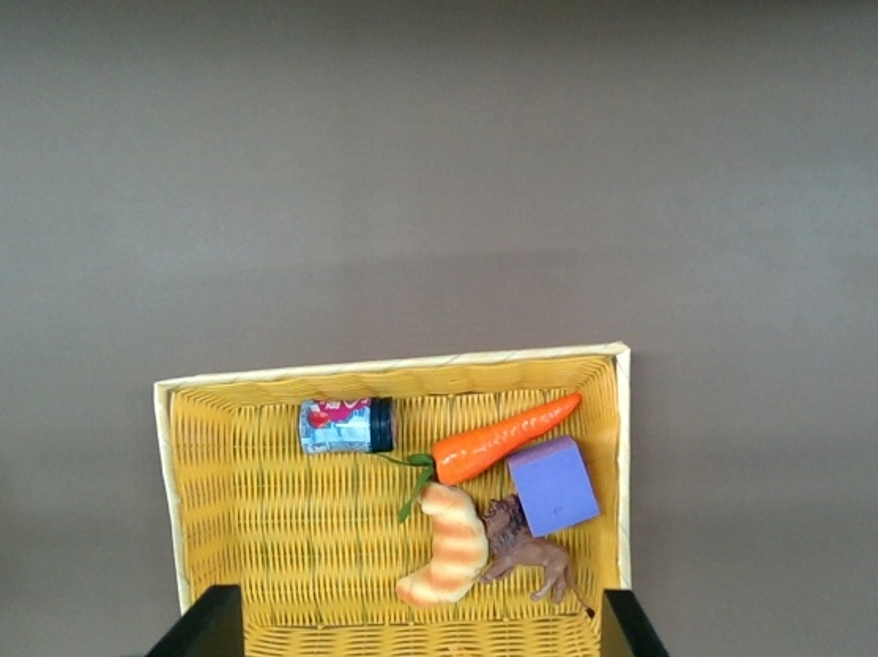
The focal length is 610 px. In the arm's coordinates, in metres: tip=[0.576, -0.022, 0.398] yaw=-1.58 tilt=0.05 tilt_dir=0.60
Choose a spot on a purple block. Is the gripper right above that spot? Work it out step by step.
Purple block: at (547, 471)
Going straight down, the gripper lands at: (465, 413)
Gap right in the picture ≈ 0.068 m
Gap up in the picture ≈ -0.042 m
Picture right, in the arm's axes = (cos(yaw), sin(yaw)) = (cos(-1.58), sin(-1.58)) = (-0.009, -1.000)
Picture up, in the arm's axes = (-sin(yaw), cos(yaw)) = (1.000, -0.009)
Move = gap right × picture right + gap up × picture up = 0.068 × (-0.009, -1.000) + (-0.042) × (1.000, -0.009) = (-0.043, -0.068) m
Target = tip + move = (0.576, -0.022) + (-0.043, -0.068) = (0.533, -0.090) m
Length of the move = √((-0.043)² + (-0.068)²) = 0.080 m
Lined up (within 0.02 m)? 0.080 ≥ 0.02, so no
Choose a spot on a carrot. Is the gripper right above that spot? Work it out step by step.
Carrot: at (462, 456)
Going straight down, the gripper lands at: (465, 413)
Gap right in the picture ≈ -0.002 m
Gap up in the picture ≈ -0.032 m
Picture right, in the arm's axes = (cos(yaw), sin(yaw)) = (cos(-1.58), sin(-1.58)) = (-0.009, -1.000)
Picture up, in the arm's axes = (-sin(yaw), cos(yaw)) = (1.000, -0.009)
Move = gap right × picture right + gap up × picture up = -0.002 × (-0.009, -1.000) + (-0.032) × (1.000, -0.009) = (-0.032, 0.002) m
Target = tip + move = (0.576, -0.022) + (-0.032, 0.002) = (0.544, -0.020) m
Length of the move = √((-0.032)² + 0.002²) = 0.032 m
Lined up (within 0.02 m)? 0.032 ≥ 0.02, so no
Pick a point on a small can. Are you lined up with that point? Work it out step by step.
Small can: at (330, 426)
Going straight down, the gripper lands at: (465, 413)
Gap right in the picture ≈ -0.113 m
Gap up in the picture ≈ -0.003 m
Picture right, in the arm's axes = (cos(yaw), sin(yaw)) = (cos(-1.58), sin(-1.58)) = (-0.009, -1.000)
Picture up, in the arm's axes = (-sin(yaw), cos(yaw)) = (1.000, -0.009)
Move = gap right × picture right + gap up × picture up = -0.113 × (-0.009, -1.000) + (-0.003) × (1.000, -0.009) = (-0.002, 0.113) m
Target = tip + move = (0.576, -0.022) + (-0.002, 0.113) = (0.574, 0.091) m
Length of the move = √((-0.002)² + 0.113²) = 0.113 m
Lined up (within 0.02 m)? 0.113 ≥ 0.02, so no
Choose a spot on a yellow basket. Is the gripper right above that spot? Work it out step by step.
Yellow basket: at (287, 523)
Going straight down, the gripper lands at: (465, 413)
Gap right in the picture ≈ -0.168 m
Gap up in the picture ≈ -0.103 m
Picture right, in the arm's axes = (cos(yaw), sin(yaw)) = (cos(-1.58), sin(-1.58)) = (-0.009, -1.000)
Picture up, in the arm's axes = (-sin(yaw), cos(yaw)) = (1.000, -0.009)
Move = gap right × picture right + gap up × picture up = -0.168 × (-0.009, -1.000) + (-0.103) × (1.000, -0.009) = (-0.101, 0.169) m
Target = tip + move = (0.576, -0.022) + (-0.101, 0.169) = (0.475, 0.147) m
Length of the move = √((-0.101)² + 0.169²) = 0.197 m
Lined up (within 0.02 m)? 0.197 ≥ 0.02, so no
